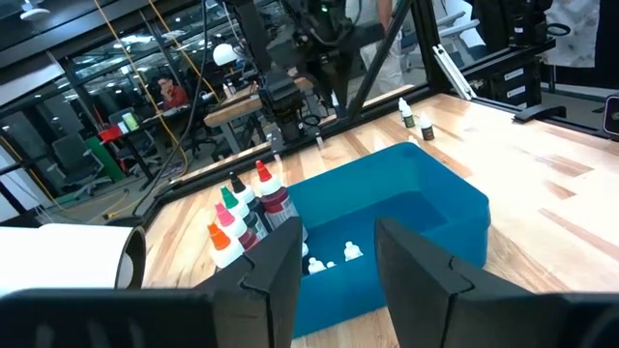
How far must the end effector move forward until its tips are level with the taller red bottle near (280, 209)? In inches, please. Approx. 9.2 in
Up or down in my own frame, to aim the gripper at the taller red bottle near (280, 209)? Down
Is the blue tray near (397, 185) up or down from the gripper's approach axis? Down
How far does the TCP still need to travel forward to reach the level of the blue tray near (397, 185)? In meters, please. Approx. 0.302 m
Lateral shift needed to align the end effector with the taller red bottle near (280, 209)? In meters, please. Left: 0.047 m
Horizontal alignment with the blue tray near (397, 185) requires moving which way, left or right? Right
